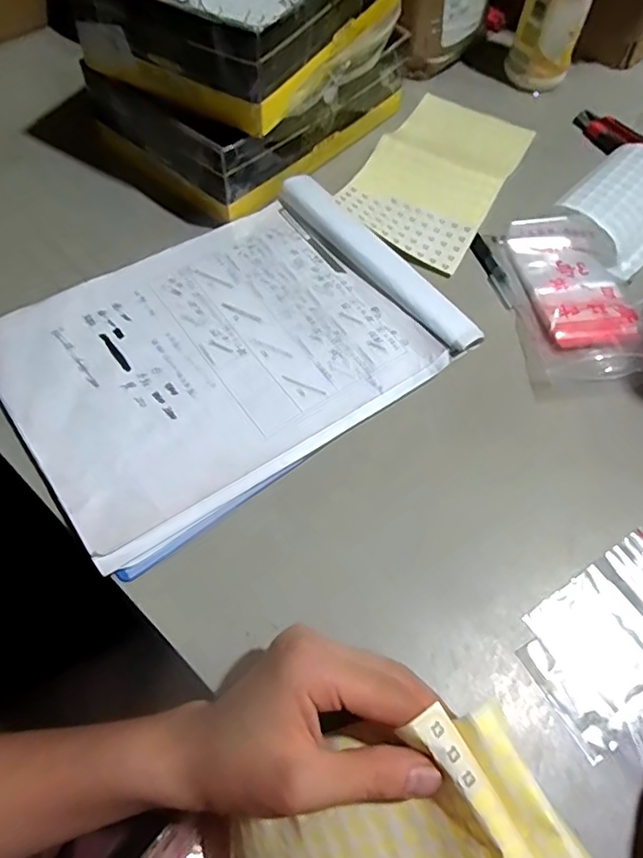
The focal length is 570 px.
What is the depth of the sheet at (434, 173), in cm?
55.0
